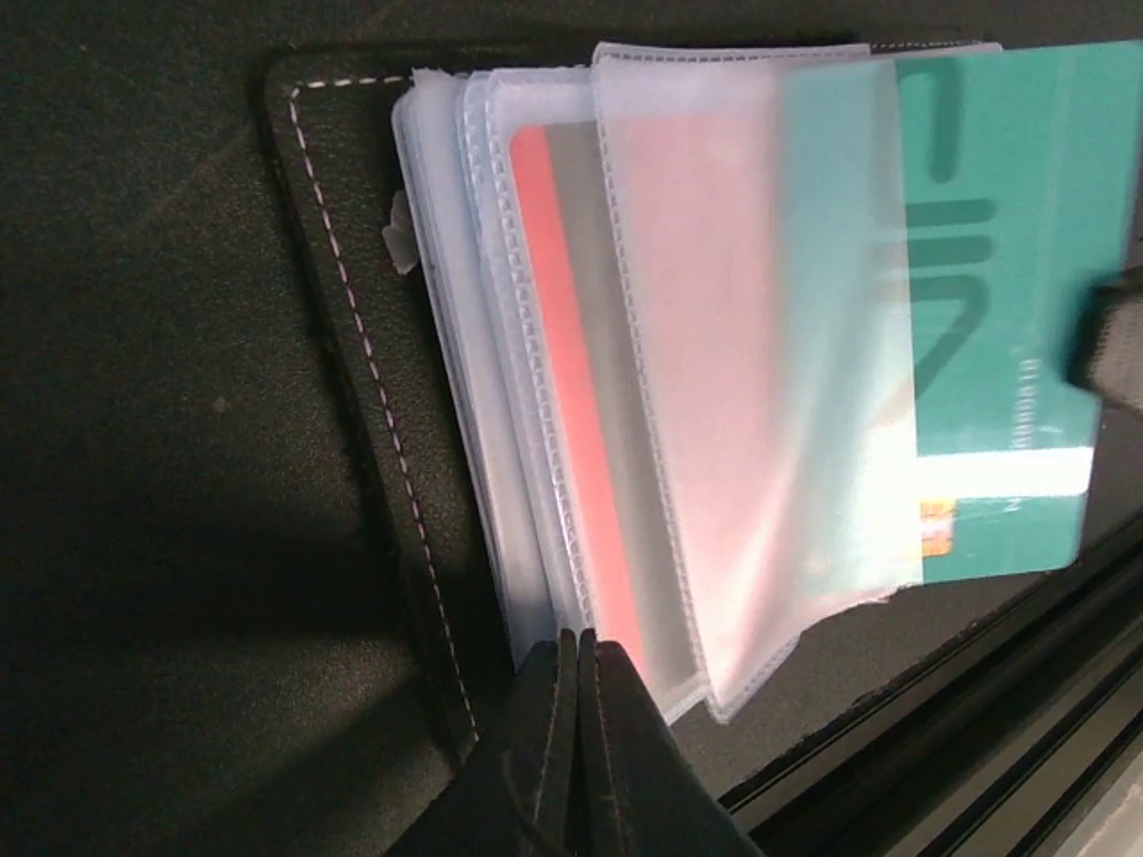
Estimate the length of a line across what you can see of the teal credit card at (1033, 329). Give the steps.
True size: about 8.2 cm
Opposite edges: (1019, 52), (1046, 569)
Size in the image = sqrt((1046 - 1019)^2 + (569 - 52)^2) = 518 px
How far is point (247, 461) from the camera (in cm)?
8.0
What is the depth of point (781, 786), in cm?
17.0
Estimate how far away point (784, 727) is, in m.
0.14
